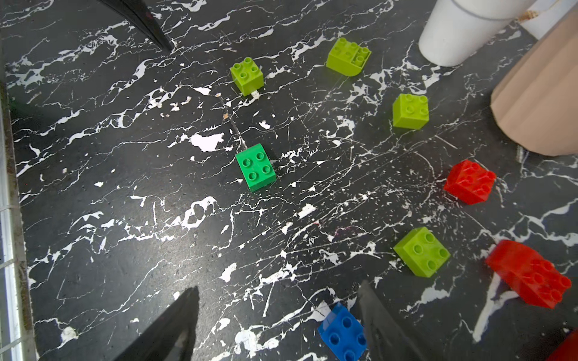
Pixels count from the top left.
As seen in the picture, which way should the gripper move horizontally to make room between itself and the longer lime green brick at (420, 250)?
left
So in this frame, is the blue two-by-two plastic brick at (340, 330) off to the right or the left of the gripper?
right
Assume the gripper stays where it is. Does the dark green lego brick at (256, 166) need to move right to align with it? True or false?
true
